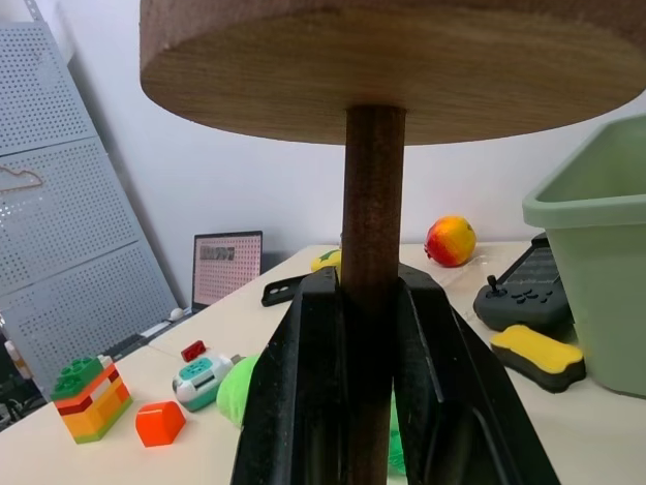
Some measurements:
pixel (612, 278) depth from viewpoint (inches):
9.8
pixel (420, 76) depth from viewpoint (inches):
2.6
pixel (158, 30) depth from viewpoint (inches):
2.3
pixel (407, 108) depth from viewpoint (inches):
3.2
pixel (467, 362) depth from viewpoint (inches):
2.5
